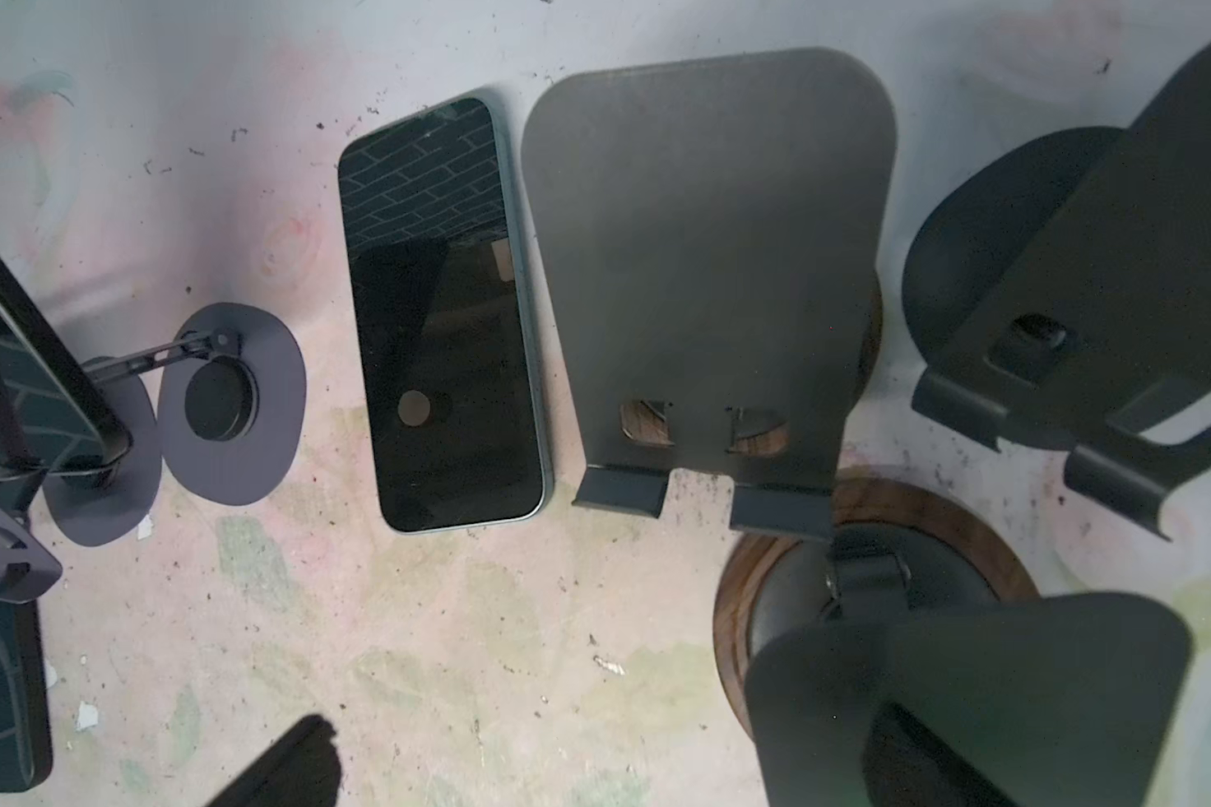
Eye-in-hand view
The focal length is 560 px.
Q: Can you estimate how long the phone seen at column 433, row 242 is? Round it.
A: 15 centimeters
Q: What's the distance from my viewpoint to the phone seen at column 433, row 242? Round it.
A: 21 centimeters
